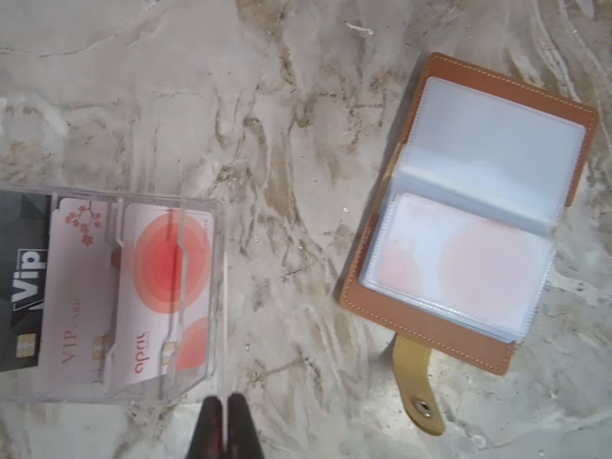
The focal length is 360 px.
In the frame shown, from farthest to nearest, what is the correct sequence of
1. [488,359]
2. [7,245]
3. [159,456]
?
[488,359], [159,456], [7,245]

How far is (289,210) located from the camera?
237 millimetres

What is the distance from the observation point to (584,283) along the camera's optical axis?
0.264 meters

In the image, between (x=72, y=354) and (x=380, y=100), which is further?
(x=380, y=100)

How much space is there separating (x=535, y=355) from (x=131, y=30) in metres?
0.319

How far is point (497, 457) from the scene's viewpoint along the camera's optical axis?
0.255m

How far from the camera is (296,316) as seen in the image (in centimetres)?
23.7

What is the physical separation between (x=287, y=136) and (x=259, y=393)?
15.4 centimetres

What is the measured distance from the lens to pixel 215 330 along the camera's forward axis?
0.229 metres

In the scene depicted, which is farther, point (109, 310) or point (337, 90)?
point (337, 90)

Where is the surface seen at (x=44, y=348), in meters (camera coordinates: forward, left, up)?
(0.159, 0.129, -0.056)

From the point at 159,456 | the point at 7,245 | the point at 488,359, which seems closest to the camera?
the point at 7,245

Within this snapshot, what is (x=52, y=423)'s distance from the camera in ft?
0.696

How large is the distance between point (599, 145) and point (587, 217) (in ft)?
0.136

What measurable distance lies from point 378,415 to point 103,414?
0.174 m

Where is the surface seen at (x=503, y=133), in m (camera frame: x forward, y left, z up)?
(0.247, -0.112, 0.054)

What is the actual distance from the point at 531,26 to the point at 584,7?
33 millimetres

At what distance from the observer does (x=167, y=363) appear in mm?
195

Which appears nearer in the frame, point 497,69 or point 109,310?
point 109,310

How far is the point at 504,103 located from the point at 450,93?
3.2cm

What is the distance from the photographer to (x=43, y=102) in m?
0.211

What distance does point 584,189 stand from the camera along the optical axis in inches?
10.41

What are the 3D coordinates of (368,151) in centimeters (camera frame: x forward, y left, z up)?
(24.4, -3.7, 4.6)
